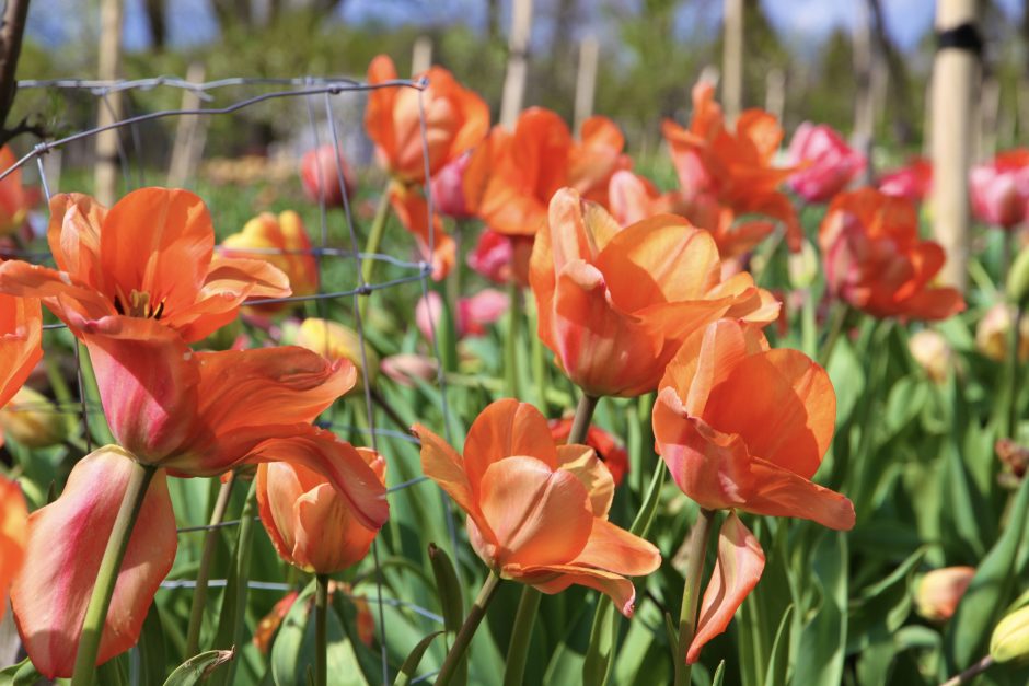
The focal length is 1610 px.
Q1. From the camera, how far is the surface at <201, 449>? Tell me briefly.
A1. Approximately 0.560 m.

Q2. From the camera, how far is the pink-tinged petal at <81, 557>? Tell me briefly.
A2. Approximately 0.569 m.

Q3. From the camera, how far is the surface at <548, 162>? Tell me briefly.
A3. Approximately 1.031 m.

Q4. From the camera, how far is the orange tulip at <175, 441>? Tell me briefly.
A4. Approximately 0.555 m.

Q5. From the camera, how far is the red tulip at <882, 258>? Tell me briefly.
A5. Approximately 1.112 m.

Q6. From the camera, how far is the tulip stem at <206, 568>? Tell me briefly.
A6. Approximately 0.690 m.

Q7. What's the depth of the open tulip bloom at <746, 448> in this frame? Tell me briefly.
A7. Roughly 0.595 m.

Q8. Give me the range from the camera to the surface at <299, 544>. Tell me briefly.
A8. Depth: 0.648 m.

